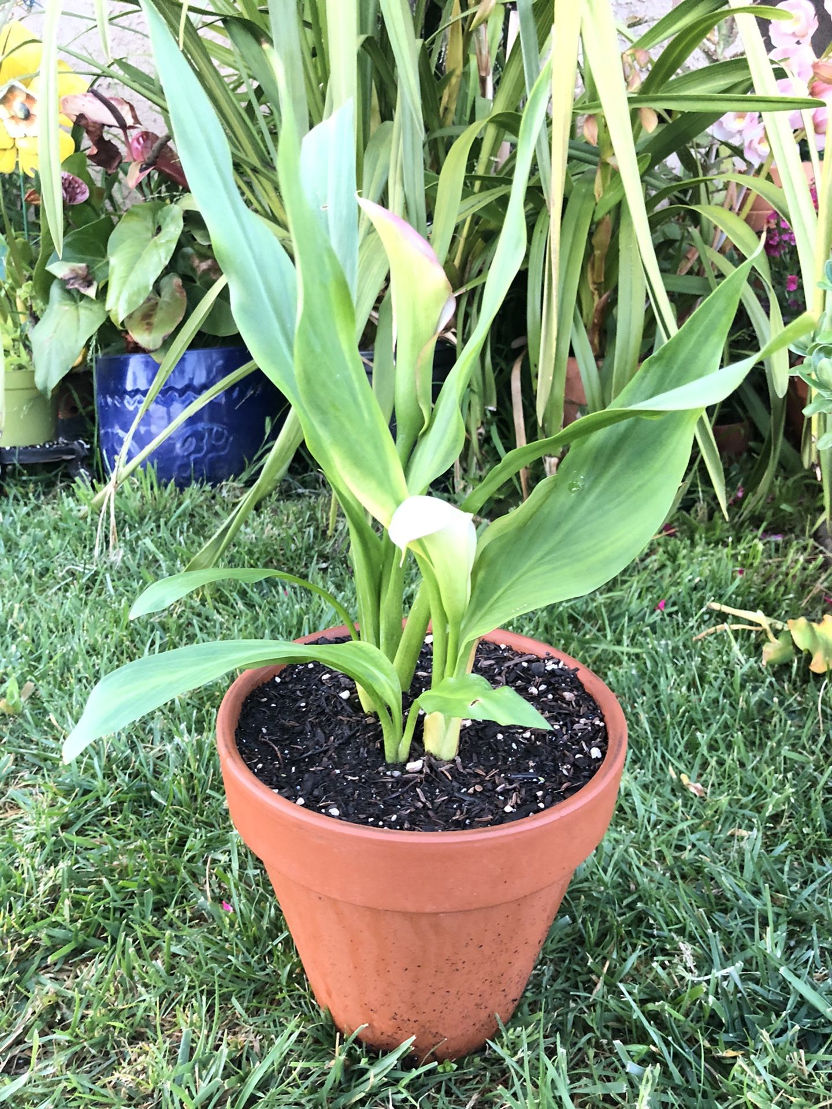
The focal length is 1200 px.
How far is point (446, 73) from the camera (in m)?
1.166
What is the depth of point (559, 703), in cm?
67.6
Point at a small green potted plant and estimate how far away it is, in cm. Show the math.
Location: (383, 687)
Edge pixels: (352, 104), (437, 1052)
Apparent size = √((437 - 352)² + (1052 - 104)²) = 952 px
Actual size ≈ 45.8 cm
Distance = focal length · actual size / apparent size = 1200 · 45.8 / 952 = 57.7 cm
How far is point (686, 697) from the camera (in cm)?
91.7
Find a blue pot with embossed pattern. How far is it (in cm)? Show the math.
Location: (202, 430)
Edge pixels: (96, 404), (279, 421)
Apparent size = √((279 - 96)² + (421 - 404)²) = 184 px
Actual size ≈ 20.0 cm
Distance = focal length · actual size / apparent size = 1200 · 20.0 / 184 = 130.4 cm
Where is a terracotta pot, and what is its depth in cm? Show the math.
Location: (419, 892)
Edge pixels: (279, 899), (566, 885)
Apparent size = √((566 - 279)² + (899 - 885)²) = 287 px
Actual size ≈ 14.2 cm
Distance = focal length · actual size / apparent size = 1200 · 14.2 / 287 = 59.4 cm
